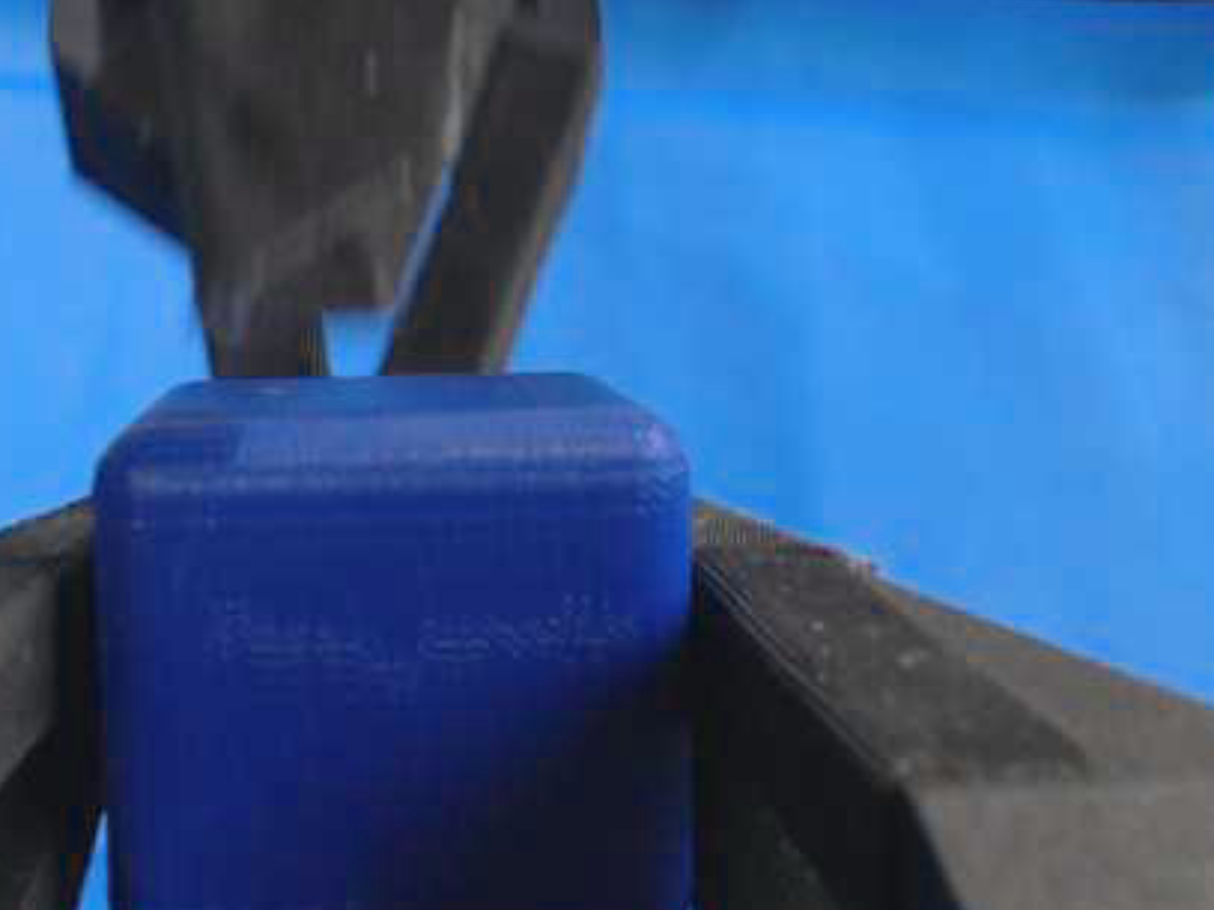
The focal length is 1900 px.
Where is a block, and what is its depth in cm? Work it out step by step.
Pixel: (395, 666)
Edge pixels: (101, 677), (673, 669)
Apparent span = √((673 - 101)² + (677 - 669)²) = 572 px
True span ≈ 4.2 cm
Depth = focal length · true span / apparent span = 1900 · 4.2 / 572 = 14.0 cm
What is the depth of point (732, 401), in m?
0.523
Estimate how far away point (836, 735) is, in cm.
10.7
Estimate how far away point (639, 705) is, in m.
0.139
